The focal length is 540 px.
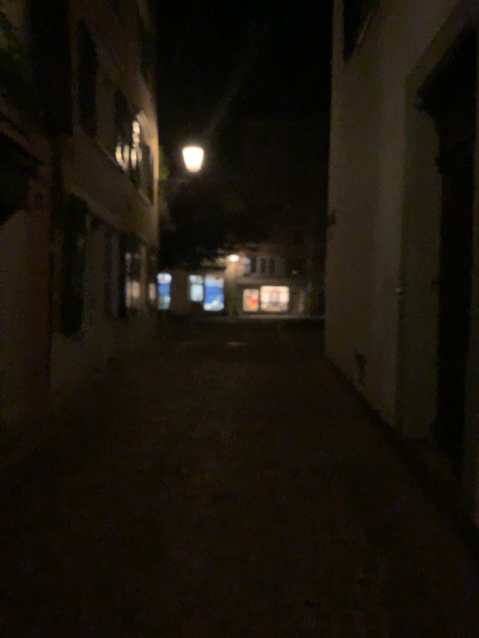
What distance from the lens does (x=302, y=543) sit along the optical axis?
3.07 meters

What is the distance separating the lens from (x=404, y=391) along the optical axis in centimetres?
452

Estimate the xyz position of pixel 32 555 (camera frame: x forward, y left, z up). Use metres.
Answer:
(2.90, 1.11, -1.31)

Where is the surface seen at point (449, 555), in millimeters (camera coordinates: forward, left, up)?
(2930, -1144, -1326)

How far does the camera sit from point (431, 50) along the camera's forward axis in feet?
12.8

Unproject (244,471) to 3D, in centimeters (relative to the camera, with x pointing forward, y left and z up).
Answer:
(416, -5, -123)

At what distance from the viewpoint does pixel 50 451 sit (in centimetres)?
447

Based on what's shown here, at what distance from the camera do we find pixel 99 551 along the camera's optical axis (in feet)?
9.76

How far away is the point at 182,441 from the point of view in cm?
484

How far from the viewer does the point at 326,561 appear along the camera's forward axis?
2.89 metres

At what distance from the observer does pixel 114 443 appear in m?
4.73

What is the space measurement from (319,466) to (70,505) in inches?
74.4

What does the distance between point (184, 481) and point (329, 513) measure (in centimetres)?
111

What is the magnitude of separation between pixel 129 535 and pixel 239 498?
2.71ft

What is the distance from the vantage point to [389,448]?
183 inches
